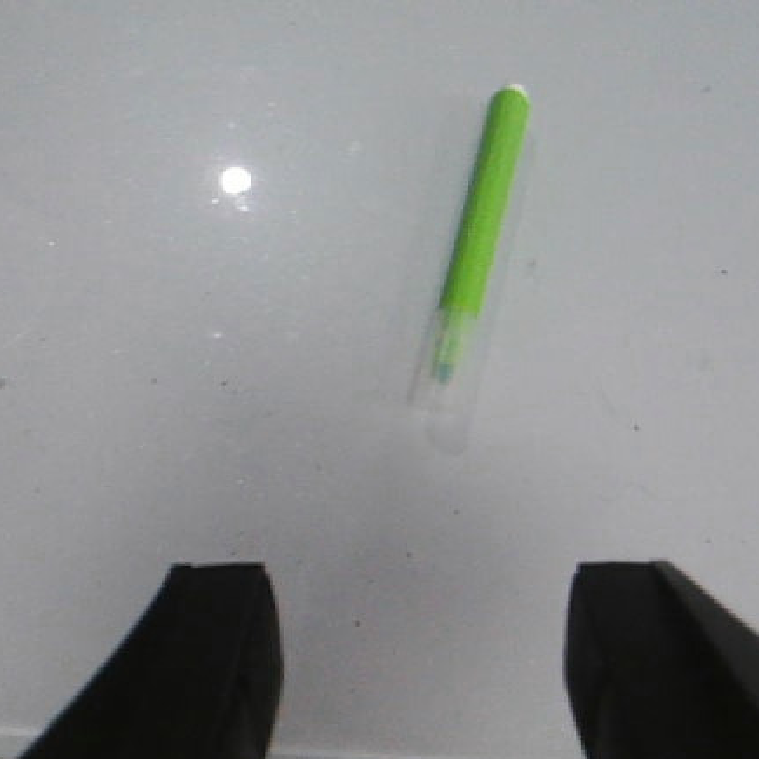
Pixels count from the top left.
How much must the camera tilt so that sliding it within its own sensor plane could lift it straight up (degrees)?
72
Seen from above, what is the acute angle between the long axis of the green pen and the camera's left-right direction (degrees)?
75
